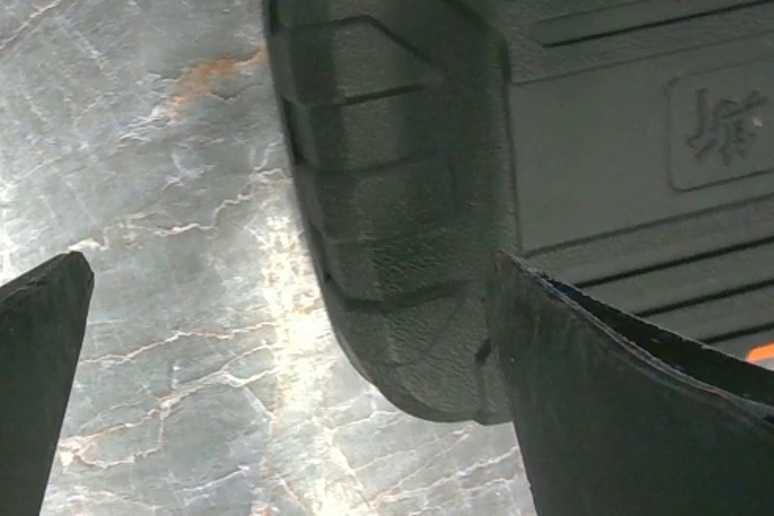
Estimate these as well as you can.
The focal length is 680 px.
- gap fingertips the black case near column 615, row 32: 9.1 centimetres
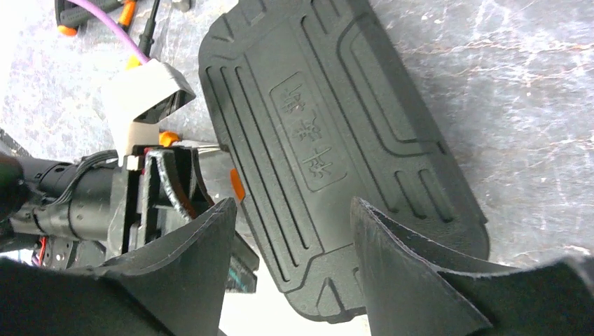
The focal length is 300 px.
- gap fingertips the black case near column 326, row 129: 6.6 centimetres
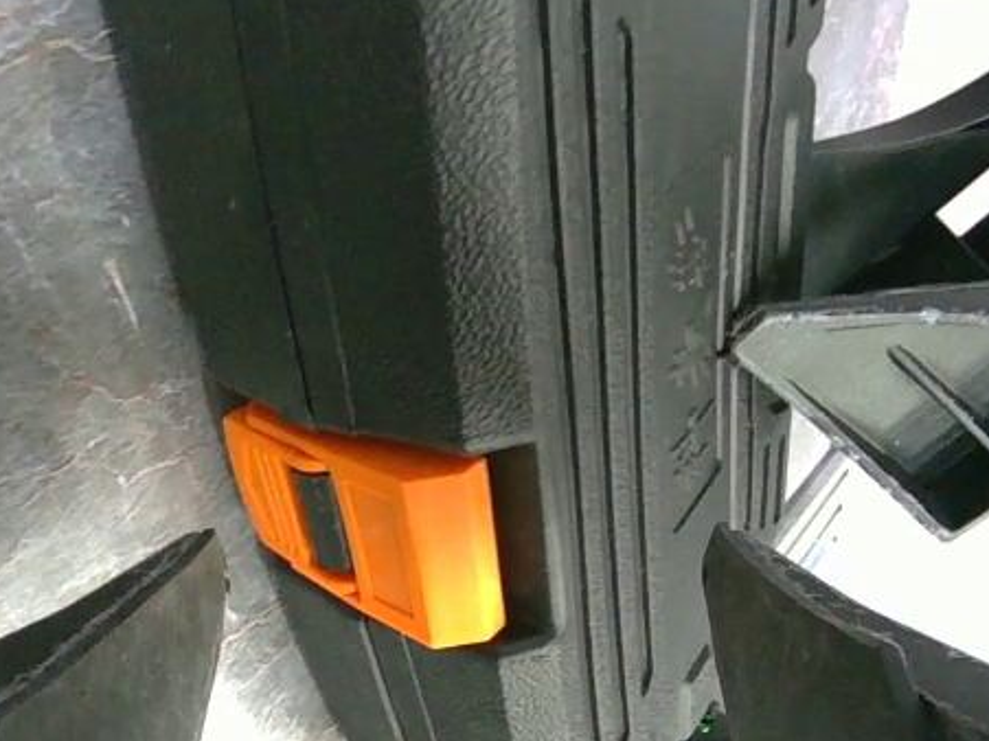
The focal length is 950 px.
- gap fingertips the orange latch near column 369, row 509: 1.7 centimetres
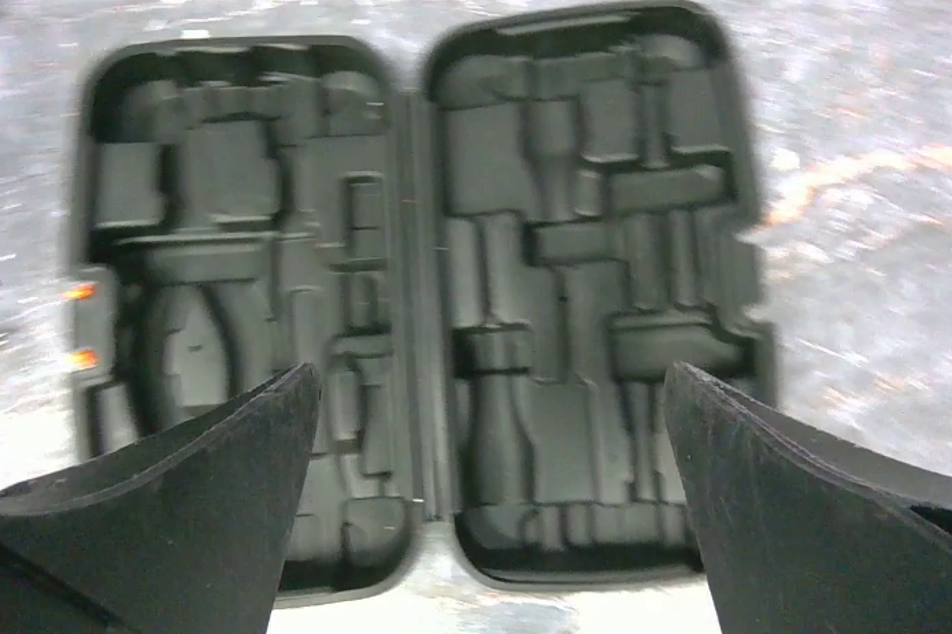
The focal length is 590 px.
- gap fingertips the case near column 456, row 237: 13.9 centimetres
